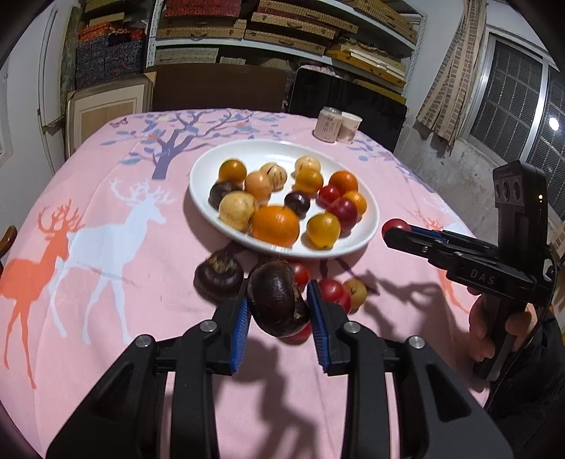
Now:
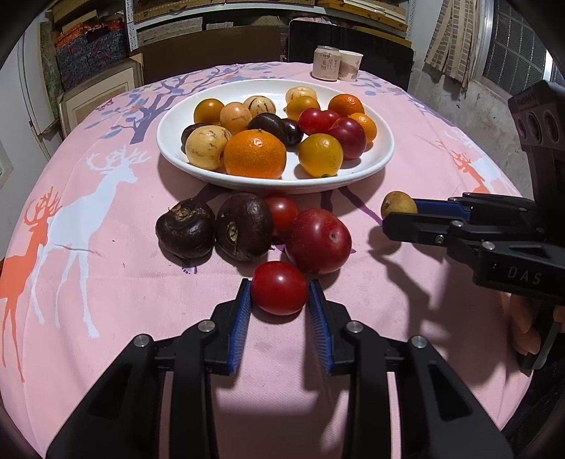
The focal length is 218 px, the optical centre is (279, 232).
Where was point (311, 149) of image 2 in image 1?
[319, 225]
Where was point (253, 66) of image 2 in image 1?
[261, 116]
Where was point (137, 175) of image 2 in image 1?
[165, 216]
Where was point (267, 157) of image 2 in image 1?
[289, 232]
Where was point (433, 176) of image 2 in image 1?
hidden
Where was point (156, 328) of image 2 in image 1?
hidden
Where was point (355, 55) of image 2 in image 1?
[355, 120]
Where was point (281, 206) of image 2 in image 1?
[295, 269]
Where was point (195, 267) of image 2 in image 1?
hidden
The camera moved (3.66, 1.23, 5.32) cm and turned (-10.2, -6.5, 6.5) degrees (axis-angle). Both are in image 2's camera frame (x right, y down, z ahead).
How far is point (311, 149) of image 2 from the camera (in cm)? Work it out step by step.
Same point in image 1: (319, 225)
Lens distortion: too large to triangulate
Depth by eye ≈ 15.7 cm
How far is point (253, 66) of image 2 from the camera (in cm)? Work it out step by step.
Same point in image 1: (261, 116)
Lens distortion: too large to triangulate
Depth by eye ≈ 46.1 cm
